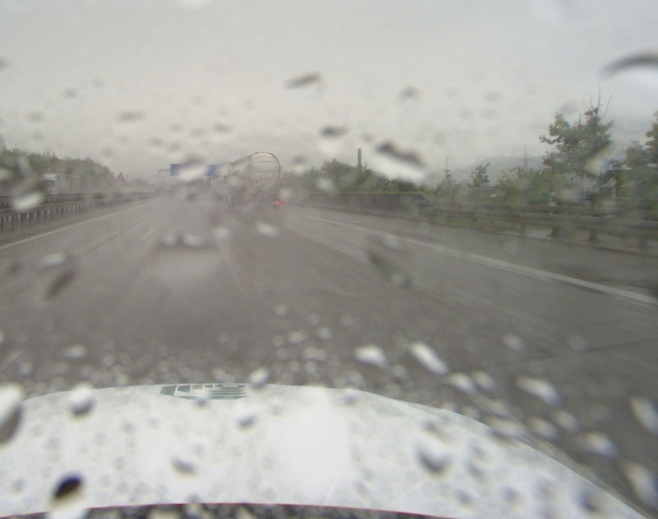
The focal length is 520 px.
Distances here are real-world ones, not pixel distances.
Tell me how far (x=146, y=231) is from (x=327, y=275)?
171ft

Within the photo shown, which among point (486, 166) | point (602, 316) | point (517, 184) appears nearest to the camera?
point (602, 316)

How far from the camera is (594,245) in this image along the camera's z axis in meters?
13.9

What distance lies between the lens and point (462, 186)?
129 ft

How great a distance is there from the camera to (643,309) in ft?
24.7

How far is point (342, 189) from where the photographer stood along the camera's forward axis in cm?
5910

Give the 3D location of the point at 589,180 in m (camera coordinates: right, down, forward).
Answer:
(10.69, -3.61, 25.85)

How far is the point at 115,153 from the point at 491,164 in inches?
1510

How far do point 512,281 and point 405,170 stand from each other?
32795mm

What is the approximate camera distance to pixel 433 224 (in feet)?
70.6

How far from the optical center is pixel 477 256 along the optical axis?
480 inches

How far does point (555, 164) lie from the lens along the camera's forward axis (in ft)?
81.2

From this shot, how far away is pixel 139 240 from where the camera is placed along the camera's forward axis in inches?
2245

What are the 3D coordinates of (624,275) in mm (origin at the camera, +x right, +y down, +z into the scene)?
(4537, 140, 10067)

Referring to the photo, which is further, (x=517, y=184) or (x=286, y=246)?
(x=517, y=184)

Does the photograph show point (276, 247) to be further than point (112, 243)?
No

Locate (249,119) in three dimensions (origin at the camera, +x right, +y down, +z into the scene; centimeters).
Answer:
(-481, -828, 3056)

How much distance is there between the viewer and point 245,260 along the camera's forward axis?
3148 centimetres

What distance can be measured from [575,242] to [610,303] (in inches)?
292

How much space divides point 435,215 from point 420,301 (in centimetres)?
1556

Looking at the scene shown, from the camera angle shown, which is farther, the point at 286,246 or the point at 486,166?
the point at 486,166

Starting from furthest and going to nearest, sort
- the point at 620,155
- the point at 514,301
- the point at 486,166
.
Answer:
the point at 486,166, the point at 620,155, the point at 514,301

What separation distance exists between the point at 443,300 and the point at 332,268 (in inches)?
117
